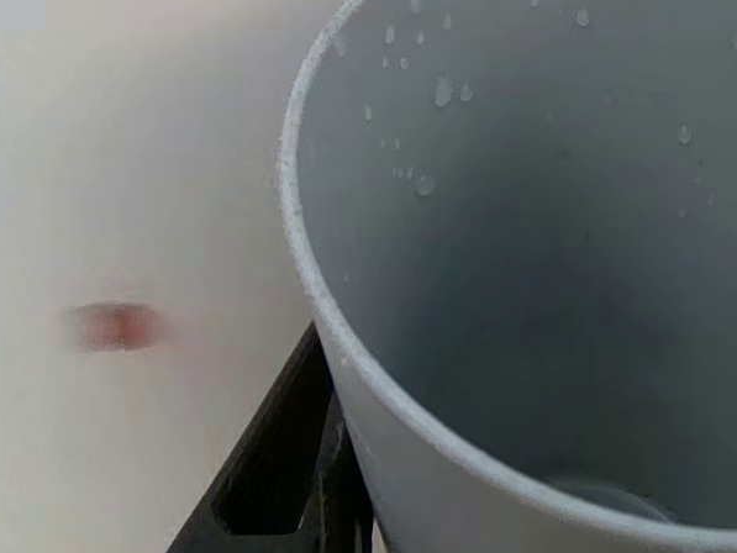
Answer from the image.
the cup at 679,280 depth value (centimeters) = 12.7
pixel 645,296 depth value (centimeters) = 13.3
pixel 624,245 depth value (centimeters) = 12.7
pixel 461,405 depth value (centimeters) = 15.1
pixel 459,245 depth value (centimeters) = 12.3
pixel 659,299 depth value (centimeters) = 13.2
